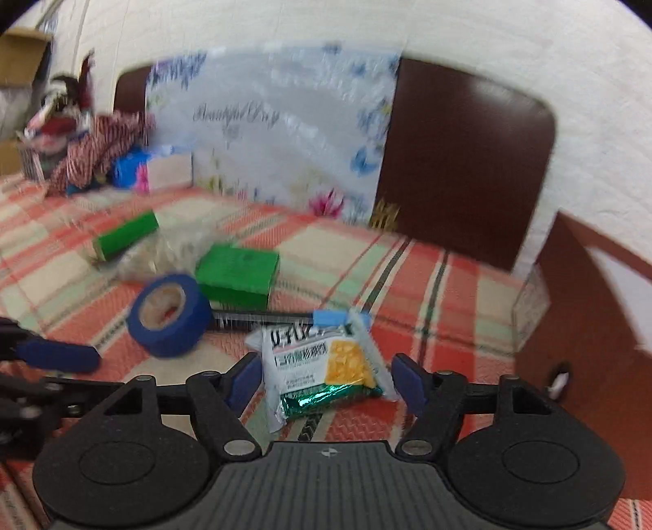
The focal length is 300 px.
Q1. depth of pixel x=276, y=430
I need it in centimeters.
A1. About 13.9 cm

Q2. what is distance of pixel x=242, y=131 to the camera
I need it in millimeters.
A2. About 407 mm

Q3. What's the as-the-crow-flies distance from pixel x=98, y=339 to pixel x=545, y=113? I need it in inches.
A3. About 19.6 in

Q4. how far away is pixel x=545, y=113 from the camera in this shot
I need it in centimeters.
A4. About 25.5 cm

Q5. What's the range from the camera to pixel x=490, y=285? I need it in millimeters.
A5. About 292 mm

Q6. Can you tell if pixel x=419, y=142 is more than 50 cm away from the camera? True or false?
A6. False

